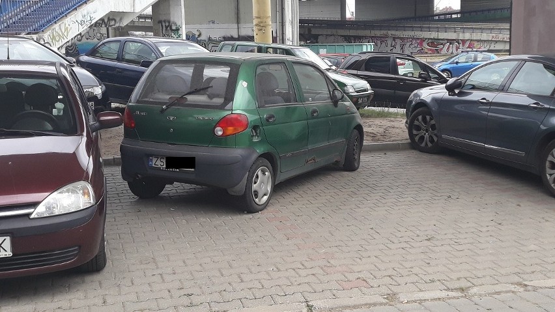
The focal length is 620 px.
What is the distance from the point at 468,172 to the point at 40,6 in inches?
663

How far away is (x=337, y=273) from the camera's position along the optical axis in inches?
196

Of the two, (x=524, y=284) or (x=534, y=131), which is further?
(x=534, y=131)

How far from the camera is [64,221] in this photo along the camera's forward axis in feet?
14.2

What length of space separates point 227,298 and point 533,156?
4844 millimetres

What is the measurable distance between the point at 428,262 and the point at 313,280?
1108mm

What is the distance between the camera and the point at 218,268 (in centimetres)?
507

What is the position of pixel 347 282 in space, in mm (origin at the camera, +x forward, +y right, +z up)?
(4801, 545, -984)

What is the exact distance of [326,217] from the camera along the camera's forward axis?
6586 mm

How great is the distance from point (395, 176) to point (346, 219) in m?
2.26

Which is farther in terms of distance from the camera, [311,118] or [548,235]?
[311,118]

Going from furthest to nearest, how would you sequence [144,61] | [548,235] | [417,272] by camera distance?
[144,61] → [548,235] → [417,272]

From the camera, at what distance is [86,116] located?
5488 millimetres

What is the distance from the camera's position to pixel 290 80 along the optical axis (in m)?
7.37

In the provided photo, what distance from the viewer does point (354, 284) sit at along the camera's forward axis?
188 inches

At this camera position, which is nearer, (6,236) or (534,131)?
(6,236)

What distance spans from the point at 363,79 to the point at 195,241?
1095 centimetres

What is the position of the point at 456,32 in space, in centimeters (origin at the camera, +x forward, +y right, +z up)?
(6078, 1762, 1220)

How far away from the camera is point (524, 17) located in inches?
533

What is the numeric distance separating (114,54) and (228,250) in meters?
8.42

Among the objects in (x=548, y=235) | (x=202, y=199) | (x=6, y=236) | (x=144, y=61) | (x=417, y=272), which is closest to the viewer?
(x=6, y=236)

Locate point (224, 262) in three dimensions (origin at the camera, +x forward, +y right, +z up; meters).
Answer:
(5.21, -0.45, -0.90)

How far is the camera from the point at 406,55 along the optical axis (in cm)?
1636
